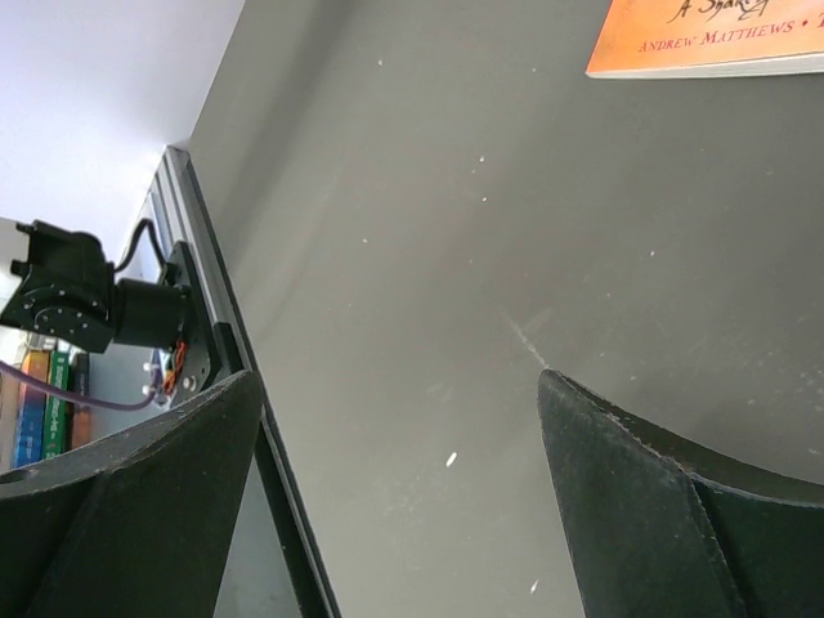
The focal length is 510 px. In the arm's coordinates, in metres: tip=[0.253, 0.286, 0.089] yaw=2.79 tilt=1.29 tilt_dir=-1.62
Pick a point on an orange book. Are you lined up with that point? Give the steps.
Orange book: pixel (650, 37)
Spot straight below the gripper: (542, 402)
Gap right in the picture ~ 0.064 m
Gap up in the picture ~ 0.127 m
Picture right, in the arm's axes = (cos(yaw), sin(yaw)) = (cos(2.79), sin(2.79)) = (-0.939, 0.344)
Picture up, in the arm's axes = (-sin(yaw), cos(yaw)) = (-0.344, -0.939)
Move = gap right * picture right + gap up * picture up = 0.064 * (-0.939, 0.344) + 0.127 * (-0.344, -0.939) = (-0.104, -0.097) m
Goal = tip + move = (0.253, 0.286) + (-0.104, -0.097) = (0.149, 0.189) m
Length of the move = sqrt((-0.104)**2 + (-0.097)**2) = 0.142 m
Lined up (within 0.02 m)? 0.142 >= 0.02, so no
